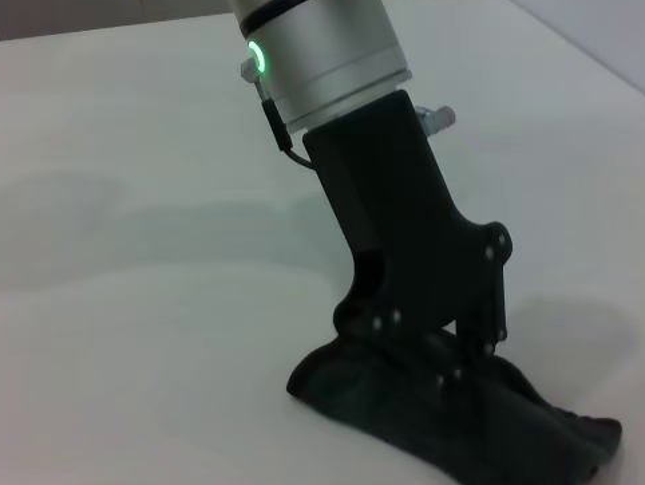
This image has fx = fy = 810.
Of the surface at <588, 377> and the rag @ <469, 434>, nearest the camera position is the rag @ <469, 434>.
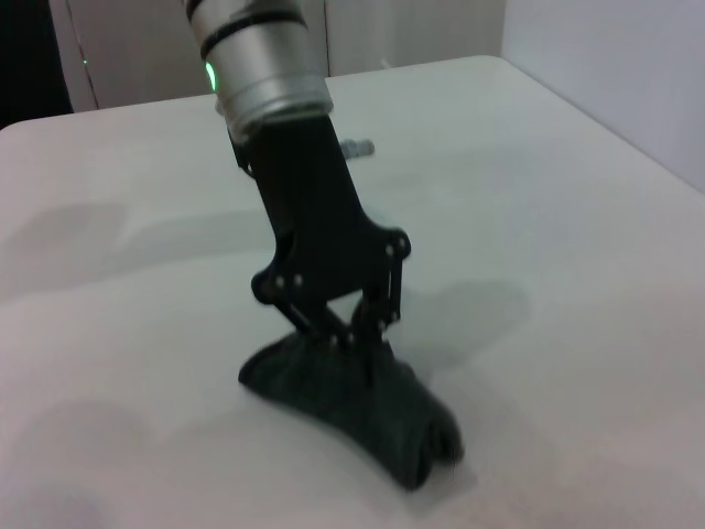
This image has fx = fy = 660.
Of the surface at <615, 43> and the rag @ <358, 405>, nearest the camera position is the rag @ <358, 405>.
